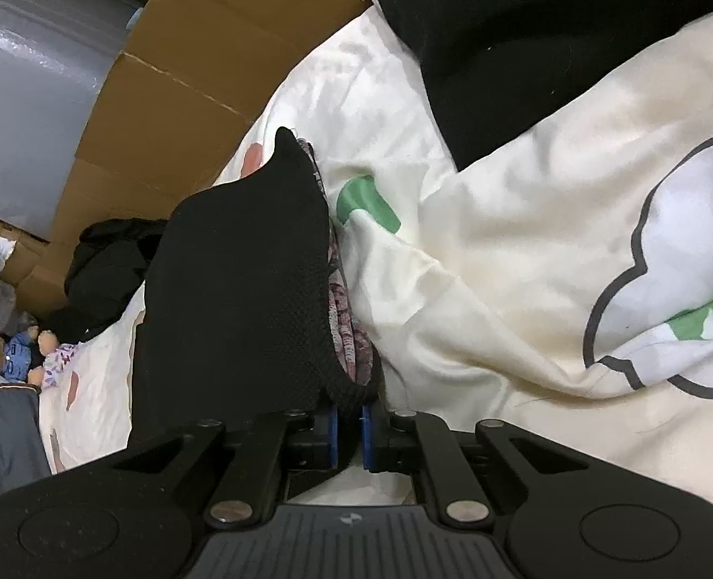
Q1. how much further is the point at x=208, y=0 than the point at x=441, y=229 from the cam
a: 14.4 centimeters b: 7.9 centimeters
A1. a

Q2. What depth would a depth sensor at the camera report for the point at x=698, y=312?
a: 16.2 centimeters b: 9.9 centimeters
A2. b

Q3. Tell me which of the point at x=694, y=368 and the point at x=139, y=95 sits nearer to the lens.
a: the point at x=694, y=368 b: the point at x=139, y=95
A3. a

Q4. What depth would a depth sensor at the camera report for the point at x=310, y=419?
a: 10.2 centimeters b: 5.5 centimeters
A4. a

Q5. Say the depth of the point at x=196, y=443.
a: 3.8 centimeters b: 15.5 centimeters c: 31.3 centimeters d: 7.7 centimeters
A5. d

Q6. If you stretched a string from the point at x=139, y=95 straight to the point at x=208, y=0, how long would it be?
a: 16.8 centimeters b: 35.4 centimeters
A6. a

